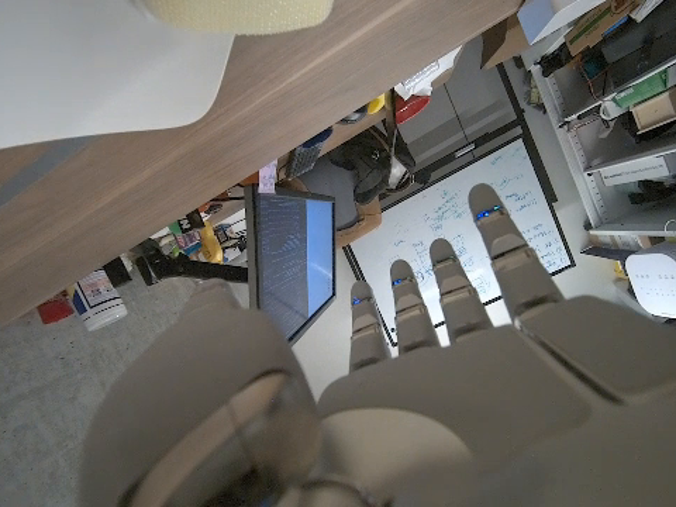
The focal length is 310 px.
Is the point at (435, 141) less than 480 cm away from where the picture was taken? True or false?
True.
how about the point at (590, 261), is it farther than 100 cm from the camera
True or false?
True.
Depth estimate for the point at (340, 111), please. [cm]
The point at (340, 111) sits about 45.4 cm away.
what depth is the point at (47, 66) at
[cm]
Estimated at 17.0 cm.
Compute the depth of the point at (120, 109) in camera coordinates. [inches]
I'd estimate 8.5 in.
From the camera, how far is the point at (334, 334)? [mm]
Maybe 2356 mm.
